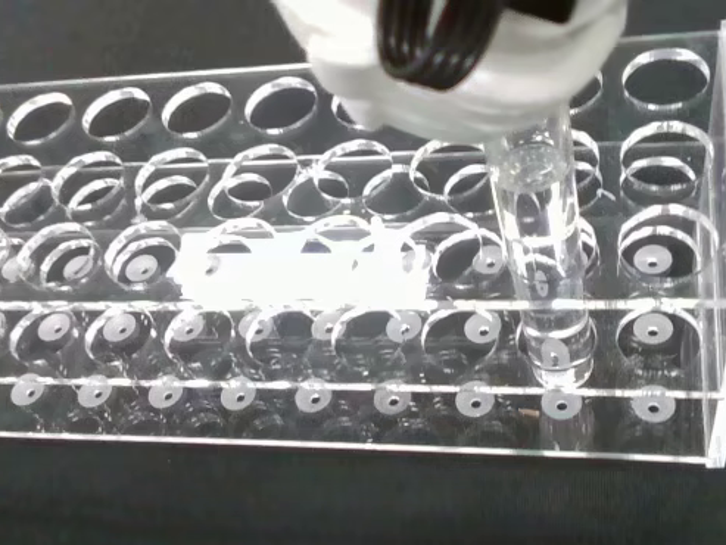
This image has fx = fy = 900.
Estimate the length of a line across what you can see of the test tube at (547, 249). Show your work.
Physical span ~ 1.6 cm
Edges: (508, 255), (581, 244)
Apparent span = sqrt((581 - 508)**2 + (255 - 244)**2) = 74 px
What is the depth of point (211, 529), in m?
0.25
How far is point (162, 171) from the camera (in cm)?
24.8
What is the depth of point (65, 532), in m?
0.26
